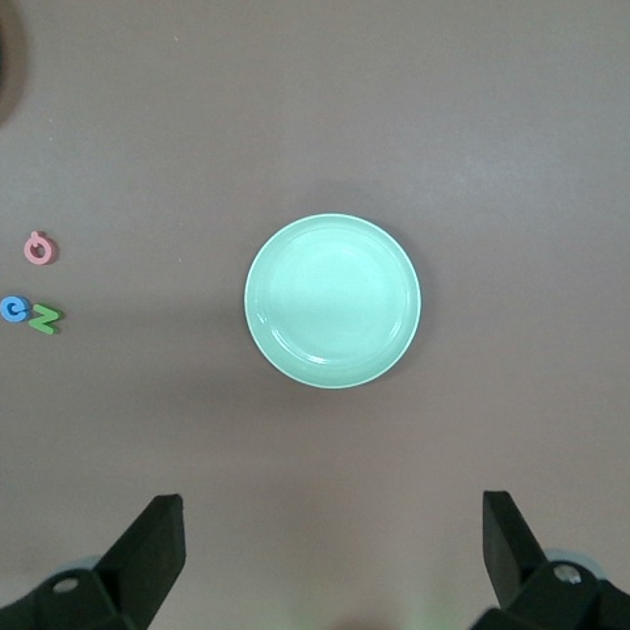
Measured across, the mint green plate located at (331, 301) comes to 20.0 centimeters.
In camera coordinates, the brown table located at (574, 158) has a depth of 55.9 centimeters.
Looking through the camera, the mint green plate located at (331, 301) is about 59.2 centimeters away.
